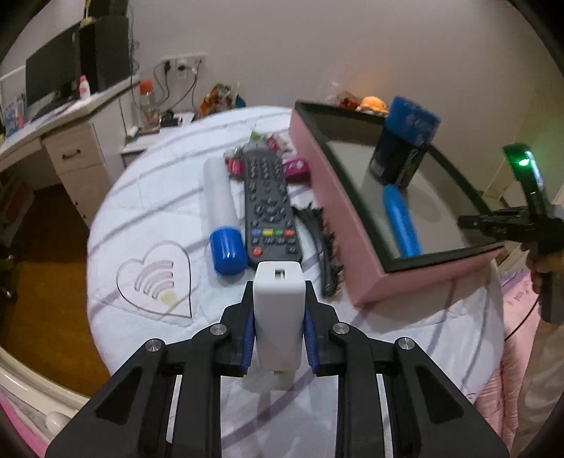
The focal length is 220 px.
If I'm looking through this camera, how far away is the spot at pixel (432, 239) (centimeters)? Approx. 21.0cm.
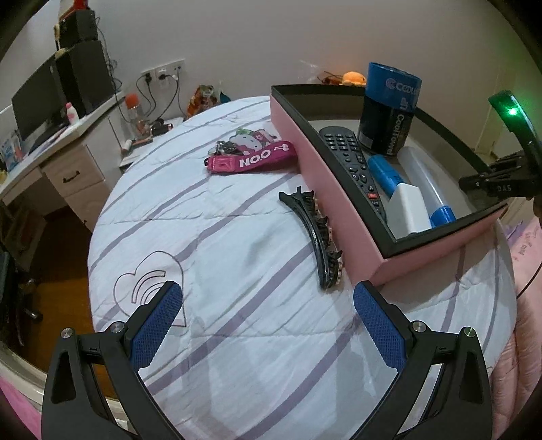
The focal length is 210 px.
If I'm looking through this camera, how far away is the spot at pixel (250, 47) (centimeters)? Approx. 82.1cm.
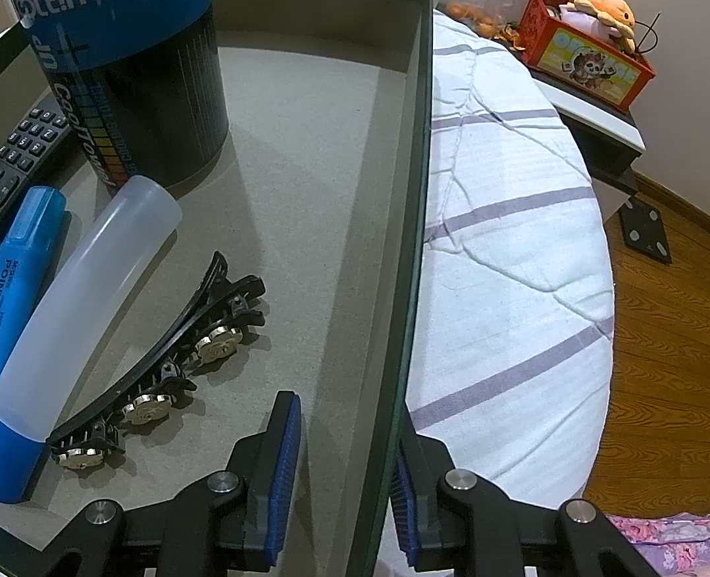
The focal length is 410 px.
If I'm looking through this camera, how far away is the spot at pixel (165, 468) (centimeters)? Approx. 11.4cm.
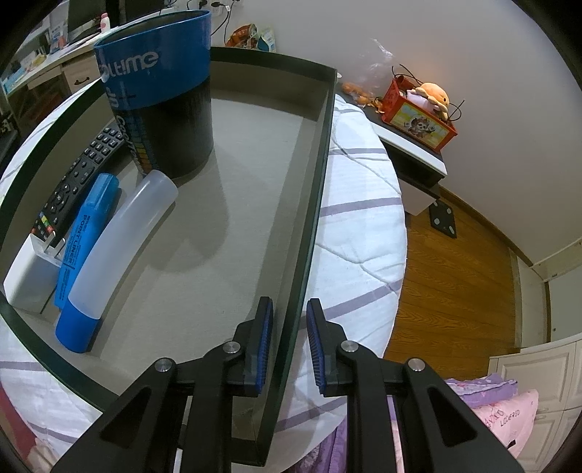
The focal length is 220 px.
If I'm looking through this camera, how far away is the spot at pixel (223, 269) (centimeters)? Approx. 13.4cm.
